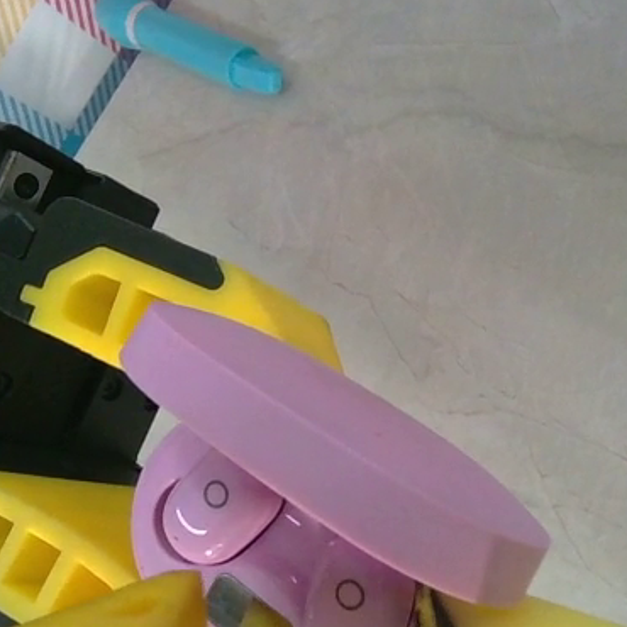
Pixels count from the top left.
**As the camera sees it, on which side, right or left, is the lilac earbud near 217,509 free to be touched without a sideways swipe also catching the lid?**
left

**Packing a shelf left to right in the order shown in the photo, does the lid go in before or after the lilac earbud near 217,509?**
after

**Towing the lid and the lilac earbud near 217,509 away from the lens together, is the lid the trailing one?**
yes

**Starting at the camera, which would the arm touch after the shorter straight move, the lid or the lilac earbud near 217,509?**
the lid

